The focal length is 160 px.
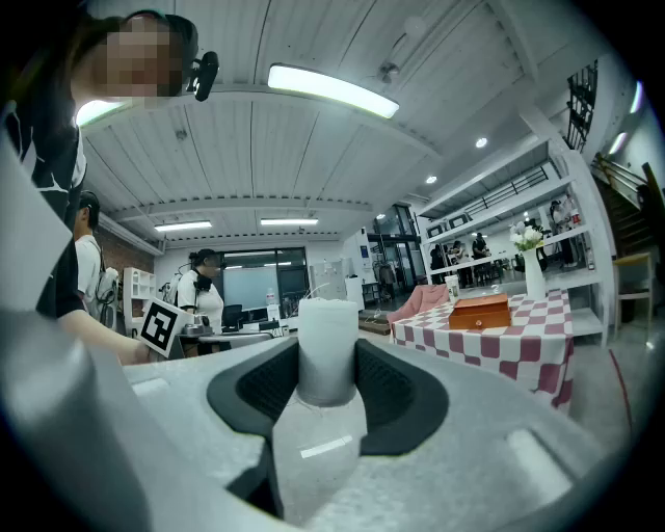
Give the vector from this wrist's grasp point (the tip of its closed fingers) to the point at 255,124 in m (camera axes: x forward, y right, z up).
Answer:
(1.238, -0.828, 1.622)

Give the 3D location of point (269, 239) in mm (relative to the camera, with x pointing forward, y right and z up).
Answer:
(4624, -1809, 695)

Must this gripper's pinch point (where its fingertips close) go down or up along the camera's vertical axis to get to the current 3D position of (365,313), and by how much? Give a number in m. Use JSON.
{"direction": "down", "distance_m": 1.395}

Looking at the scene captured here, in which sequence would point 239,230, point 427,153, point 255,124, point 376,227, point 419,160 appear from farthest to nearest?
1. point 376,227
2. point 239,230
3. point 419,160
4. point 427,153
5. point 255,124

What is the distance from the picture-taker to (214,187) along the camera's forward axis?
2.135m

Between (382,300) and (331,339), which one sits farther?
(382,300)

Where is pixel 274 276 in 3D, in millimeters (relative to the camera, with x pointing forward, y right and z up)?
(4650, -1645, -452)

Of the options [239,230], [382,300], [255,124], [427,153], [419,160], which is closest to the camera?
[255,124]

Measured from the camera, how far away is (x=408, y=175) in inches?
101.99

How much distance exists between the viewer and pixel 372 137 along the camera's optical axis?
5.899 feet

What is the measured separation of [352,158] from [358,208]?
1453mm

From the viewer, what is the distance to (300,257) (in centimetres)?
513.0

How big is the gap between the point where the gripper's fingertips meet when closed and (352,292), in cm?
466.1

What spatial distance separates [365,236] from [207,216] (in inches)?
199.29

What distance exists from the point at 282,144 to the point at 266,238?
320.4 cm

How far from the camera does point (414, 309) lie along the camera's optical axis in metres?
1.912

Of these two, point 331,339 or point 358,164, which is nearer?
point 331,339

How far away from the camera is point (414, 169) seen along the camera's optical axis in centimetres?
245.8

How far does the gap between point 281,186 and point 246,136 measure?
3.665ft

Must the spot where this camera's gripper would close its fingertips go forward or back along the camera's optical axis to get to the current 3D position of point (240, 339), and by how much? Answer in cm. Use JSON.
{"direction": "forward", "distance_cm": 8.6}

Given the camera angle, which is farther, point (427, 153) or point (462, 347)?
point (427, 153)

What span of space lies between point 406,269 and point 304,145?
6.294 metres

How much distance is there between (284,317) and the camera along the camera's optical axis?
4.406 metres

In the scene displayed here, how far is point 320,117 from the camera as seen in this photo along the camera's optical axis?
4.719 feet

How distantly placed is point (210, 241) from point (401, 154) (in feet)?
16.743

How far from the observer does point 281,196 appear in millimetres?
2851

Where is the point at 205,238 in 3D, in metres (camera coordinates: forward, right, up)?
(3.801, -3.529, 0.678)
